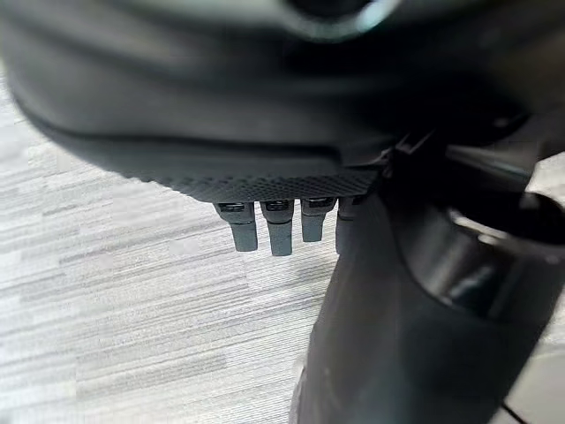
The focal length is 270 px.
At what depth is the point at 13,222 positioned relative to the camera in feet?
2.127

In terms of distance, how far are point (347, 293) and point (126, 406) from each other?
0.704 meters

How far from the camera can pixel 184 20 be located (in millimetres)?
41

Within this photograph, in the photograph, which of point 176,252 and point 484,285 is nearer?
point 484,285

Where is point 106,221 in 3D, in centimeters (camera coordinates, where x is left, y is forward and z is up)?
(45.4, 64.6, 0.3)

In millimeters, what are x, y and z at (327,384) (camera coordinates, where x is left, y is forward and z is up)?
(-9, 74, -45)

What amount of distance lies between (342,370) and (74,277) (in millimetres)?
751

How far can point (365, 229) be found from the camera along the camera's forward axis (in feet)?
0.210

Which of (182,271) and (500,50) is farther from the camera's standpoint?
(182,271)

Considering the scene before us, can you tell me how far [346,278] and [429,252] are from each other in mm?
25

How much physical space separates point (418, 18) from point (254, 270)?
59.3cm

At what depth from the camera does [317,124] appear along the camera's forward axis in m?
0.056

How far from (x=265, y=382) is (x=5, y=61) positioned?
617 mm

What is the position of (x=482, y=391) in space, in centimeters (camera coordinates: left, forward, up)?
(-3.7, 5.2, -3.3)

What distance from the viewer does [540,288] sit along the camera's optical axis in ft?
0.146

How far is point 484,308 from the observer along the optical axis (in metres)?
0.046

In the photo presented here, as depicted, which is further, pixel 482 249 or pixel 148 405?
pixel 148 405

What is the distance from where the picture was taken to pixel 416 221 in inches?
2.04

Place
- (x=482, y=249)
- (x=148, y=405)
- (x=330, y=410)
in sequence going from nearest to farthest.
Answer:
(x=482, y=249) < (x=330, y=410) < (x=148, y=405)

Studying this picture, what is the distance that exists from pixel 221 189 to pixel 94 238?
0.717m

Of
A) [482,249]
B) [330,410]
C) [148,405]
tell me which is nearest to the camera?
[482,249]

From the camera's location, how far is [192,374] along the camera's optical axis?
56.2 centimetres

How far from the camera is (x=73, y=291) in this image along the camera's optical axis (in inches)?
23.74
